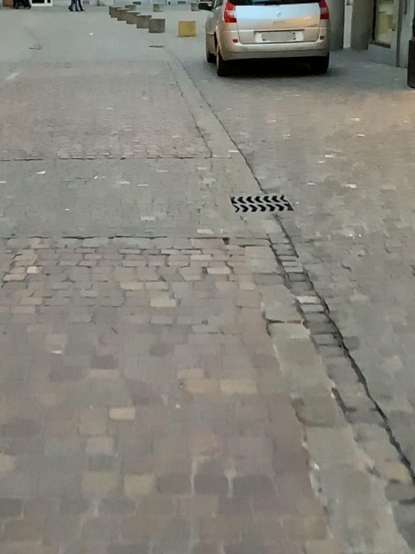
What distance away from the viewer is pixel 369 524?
2.31m

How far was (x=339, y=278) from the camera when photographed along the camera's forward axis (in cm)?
400

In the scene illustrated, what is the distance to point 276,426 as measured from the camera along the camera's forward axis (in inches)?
109

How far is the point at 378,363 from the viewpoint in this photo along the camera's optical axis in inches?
127

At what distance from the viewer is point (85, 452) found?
2.60 metres

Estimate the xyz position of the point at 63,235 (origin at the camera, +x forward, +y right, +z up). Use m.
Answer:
(4.52, -0.72, 0.21)

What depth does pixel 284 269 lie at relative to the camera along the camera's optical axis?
409 centimetres

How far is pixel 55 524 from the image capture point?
2.27 m

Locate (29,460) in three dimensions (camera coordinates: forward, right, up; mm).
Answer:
(2550, -490, -504)

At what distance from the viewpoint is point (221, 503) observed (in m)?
2.38

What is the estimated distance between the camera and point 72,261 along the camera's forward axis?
4.19 metres

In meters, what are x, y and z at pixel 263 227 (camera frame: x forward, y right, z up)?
(4.65, 0.29, 0.25)
